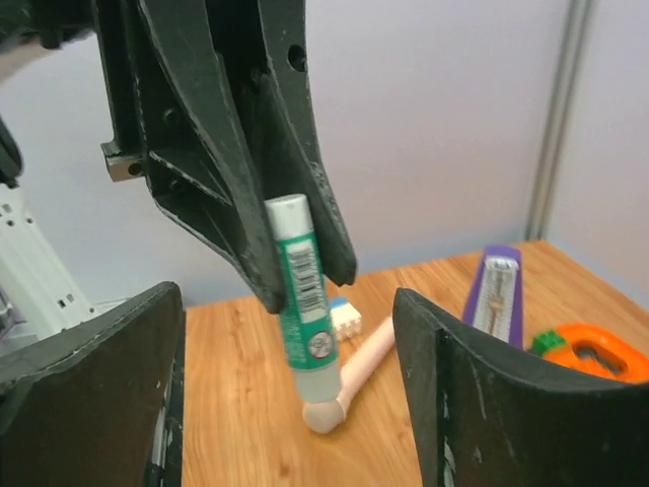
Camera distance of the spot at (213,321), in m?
0.724

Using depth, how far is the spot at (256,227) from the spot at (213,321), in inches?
24.5

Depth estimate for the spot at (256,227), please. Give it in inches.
5.5

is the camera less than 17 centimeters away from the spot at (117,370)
Yes.

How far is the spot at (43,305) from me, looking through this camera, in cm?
41.2

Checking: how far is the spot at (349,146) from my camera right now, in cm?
74.5

